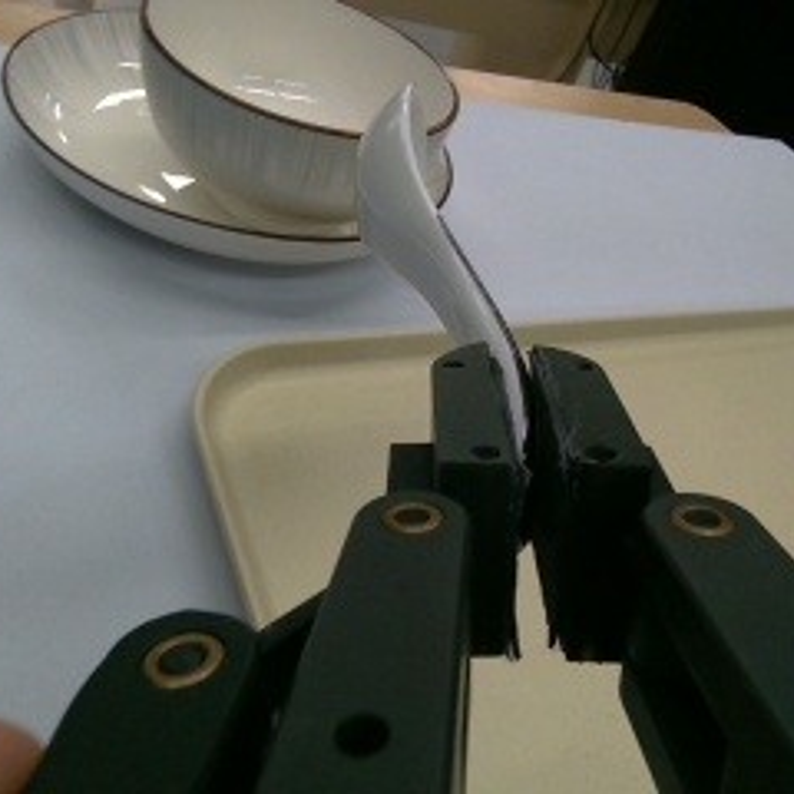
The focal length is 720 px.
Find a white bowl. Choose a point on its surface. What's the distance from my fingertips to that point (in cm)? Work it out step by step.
Where the fingertips would meet: at (504, 410), depth ≈ 11.2 cm
White bowl: at (272, 74), depth ≈ 29.8 cm
Forward = object depth - fingertip depth = 29.8 - 11.2 = 18.6 cm
Right of the fingertips ≈ -8.0 cm
Down from the fingertips ≈ -13.7 cm
Straight-line distance = sqrt(forward^2 + right^2 + down^2) = sqrt(18.6^2 + (-8.0)^2 + (-13.7)^2) = 24.4 cm
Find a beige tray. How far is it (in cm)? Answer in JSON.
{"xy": [792, 418], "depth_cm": 32.9}
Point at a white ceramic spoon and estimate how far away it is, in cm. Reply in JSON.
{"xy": [408, 239], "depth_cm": 14.4}
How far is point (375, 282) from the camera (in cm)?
29.8
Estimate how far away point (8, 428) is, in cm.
19.8
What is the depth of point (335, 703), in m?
0.052
